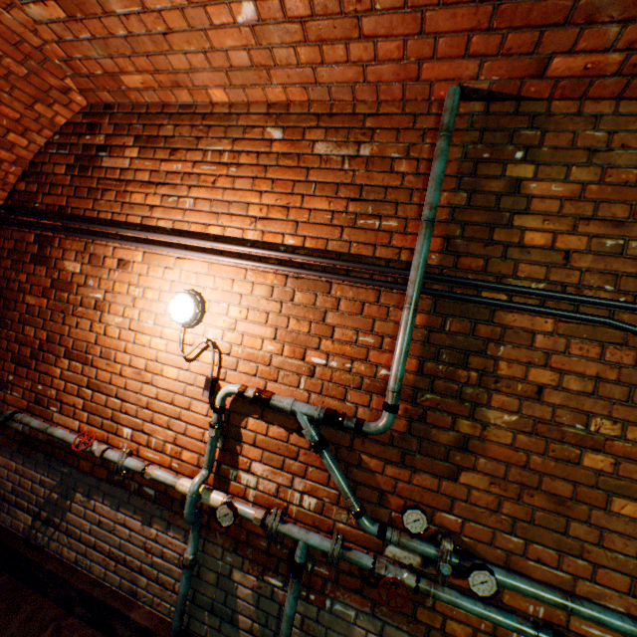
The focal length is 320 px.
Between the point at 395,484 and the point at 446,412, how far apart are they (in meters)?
0.53

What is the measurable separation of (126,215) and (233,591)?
289 cm

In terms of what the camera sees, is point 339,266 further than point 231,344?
No

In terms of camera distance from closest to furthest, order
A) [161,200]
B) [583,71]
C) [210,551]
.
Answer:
[583,71] → [210,551] → [161,200]

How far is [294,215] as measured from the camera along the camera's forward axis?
2.16 meters

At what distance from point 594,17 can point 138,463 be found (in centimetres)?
358

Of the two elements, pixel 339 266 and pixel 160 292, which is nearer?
pixel 339 266

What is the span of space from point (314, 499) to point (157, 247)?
6.91 ft

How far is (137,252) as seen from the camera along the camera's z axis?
8.30 ft

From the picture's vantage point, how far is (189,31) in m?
1.91

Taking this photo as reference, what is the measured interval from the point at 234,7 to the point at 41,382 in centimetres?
315

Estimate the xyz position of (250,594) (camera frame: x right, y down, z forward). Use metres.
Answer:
(-0.45, 1.84, 2.12)

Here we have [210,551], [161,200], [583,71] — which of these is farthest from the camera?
[161,200]

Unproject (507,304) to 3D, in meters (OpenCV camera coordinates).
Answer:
(1.03, -0.08, 1.73)

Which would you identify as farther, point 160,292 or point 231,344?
point 160,292

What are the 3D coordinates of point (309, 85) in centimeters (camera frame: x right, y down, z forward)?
(-6, -150, 204)

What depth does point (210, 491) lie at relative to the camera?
7.06ft

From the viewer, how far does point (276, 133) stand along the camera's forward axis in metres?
2.23

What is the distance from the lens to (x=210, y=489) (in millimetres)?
2164

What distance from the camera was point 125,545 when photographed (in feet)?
7.96

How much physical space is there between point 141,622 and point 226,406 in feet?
5.34

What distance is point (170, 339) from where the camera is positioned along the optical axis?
240 cm

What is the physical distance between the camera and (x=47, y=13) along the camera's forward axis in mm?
2031
